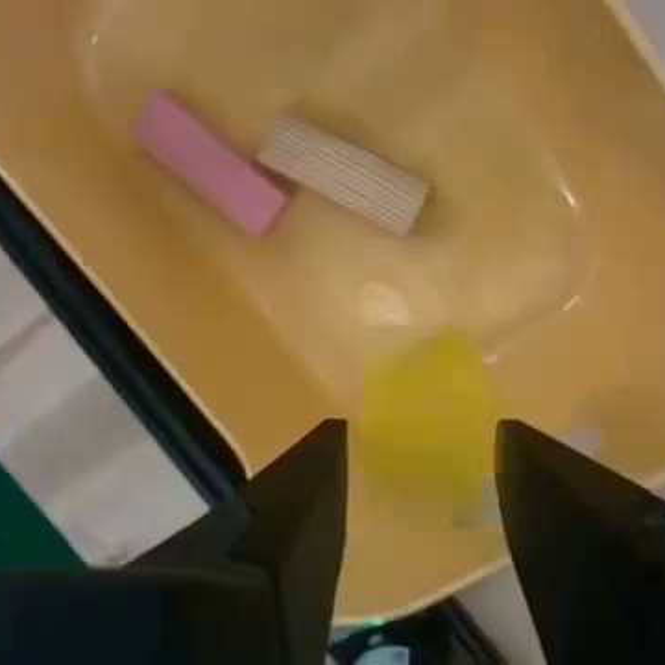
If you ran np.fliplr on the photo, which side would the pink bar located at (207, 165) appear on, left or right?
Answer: Right
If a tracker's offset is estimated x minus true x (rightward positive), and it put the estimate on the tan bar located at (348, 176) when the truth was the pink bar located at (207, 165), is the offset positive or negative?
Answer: Positive
